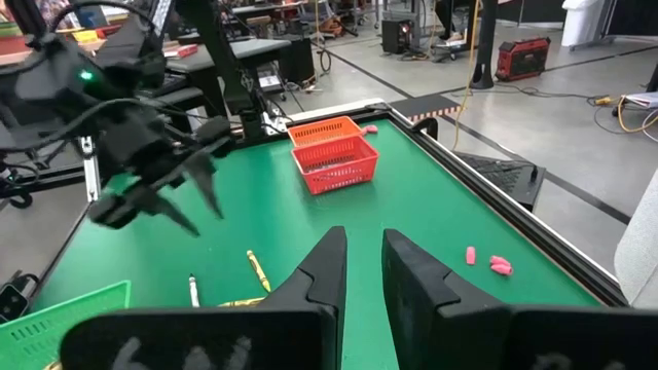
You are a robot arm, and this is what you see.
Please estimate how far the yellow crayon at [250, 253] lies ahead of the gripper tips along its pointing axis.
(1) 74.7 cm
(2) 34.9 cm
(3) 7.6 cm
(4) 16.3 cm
2
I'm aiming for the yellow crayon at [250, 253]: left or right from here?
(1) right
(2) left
2
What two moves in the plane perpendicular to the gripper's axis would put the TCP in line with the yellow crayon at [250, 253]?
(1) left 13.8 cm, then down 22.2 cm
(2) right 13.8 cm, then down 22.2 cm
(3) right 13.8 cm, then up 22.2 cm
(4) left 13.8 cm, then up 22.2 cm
1
